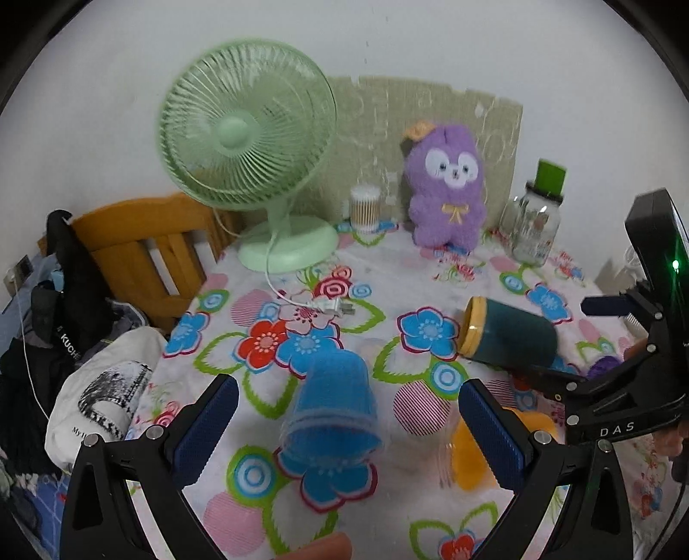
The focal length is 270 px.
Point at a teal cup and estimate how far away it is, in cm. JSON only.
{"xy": [510, 336], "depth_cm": 22.1}
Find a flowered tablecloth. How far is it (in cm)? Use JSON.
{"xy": [388, 276], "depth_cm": 37.3}
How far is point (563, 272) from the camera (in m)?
0.378
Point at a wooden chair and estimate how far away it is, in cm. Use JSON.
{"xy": [147, 221], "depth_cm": 45.9}
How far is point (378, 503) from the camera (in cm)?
16.1
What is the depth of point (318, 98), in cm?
22.2
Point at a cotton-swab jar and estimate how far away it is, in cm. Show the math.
Pixel: (365, 207)
Opposite edges: (349, 207), (379, 209)
Size in pixels = √((379 - 349)² + (209 - 207)²) = 30 px
Real size ≈ 5.4 cm
Distance = focal length · real size / size in pixels = 270 · 5.4 / 30 = 48.6 cm
